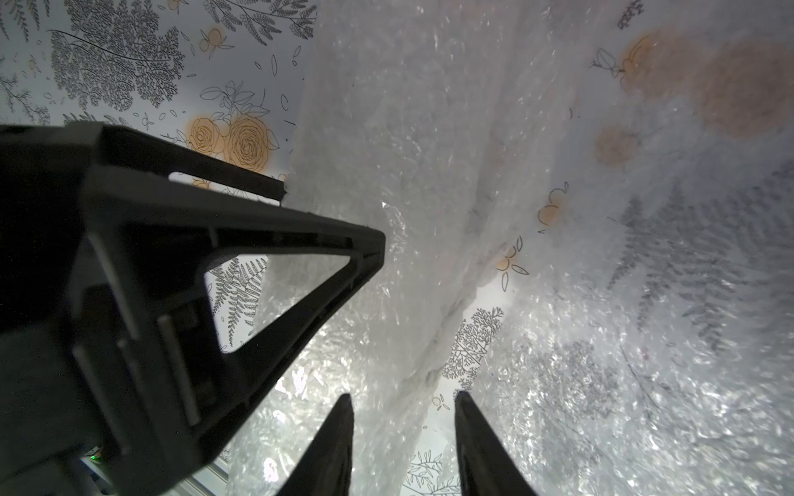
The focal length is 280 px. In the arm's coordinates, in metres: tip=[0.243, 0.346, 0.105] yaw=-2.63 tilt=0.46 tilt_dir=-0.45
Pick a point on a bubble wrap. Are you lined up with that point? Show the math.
Bubble wrap: pixel (635, 122)
Going straight down, the gripper lands at: (440, 320)
Gap right in the image ≈ 0.100 m
Gap up in the image ≈ 0.109 m
Image right, in the arm's axes = (cos(yaw), sin(yaw)) = (cos(-2.63), sin(-2.63)) = (-0.872, -0.490)
Image up, in the arm's axes = (-sin(yaw), cos(yaw)) = (0.490, -0.872)
Move = gap right · image right + gap up · image up = 0.100 · (-0.872, -0.490) + 0.109 · (0.490, -0.872) = (-0.034, -0.144) m
New position = tip + move = (0.243, 0.346) + (-0.034, -0.144) = (0.209, 0.202) m
Length of the move = √((-0.034)² + (-0.144)²) = 0.148 m
Lined up (within 0.02 m)? 0.148 ≥ 0.02, so no
